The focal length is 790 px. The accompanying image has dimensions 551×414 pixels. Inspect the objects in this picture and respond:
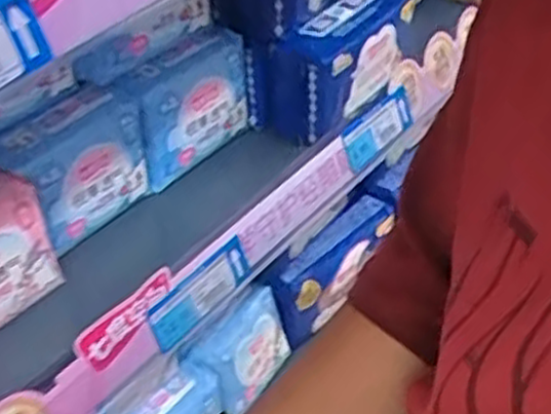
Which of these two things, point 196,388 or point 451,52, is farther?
point 451,52

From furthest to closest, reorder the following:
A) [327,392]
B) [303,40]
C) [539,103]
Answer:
[303,40] → [327,392] → [539,103]

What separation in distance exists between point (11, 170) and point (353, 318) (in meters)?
0.241

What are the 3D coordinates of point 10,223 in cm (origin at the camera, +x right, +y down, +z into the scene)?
(-16.9, 1.0, 49.3)

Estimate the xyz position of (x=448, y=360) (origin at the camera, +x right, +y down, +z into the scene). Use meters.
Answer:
(0.066, 0.059, 0.308)

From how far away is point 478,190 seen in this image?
0.353m

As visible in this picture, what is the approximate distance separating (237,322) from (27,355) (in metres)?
0.215

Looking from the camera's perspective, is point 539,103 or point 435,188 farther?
point 435,188

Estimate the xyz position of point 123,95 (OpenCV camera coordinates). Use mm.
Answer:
(-111, -82, 571)

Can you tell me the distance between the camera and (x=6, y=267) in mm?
501

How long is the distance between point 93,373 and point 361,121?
0.321 metres

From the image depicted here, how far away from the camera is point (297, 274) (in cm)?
77.8

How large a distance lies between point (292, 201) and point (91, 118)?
176 mm

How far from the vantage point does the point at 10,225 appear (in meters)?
0.493

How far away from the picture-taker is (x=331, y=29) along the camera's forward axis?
0.645 meters

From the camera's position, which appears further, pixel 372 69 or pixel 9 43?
pixel 372 69

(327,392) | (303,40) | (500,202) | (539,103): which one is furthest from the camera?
(303,40)

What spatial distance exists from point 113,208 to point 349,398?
24.8 cm

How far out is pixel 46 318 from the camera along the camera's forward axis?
22.37 inches

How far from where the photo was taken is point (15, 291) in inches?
20.23

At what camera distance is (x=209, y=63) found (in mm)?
612

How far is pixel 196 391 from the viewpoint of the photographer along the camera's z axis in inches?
26.64

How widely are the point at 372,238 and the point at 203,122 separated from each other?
27.6 centimetres
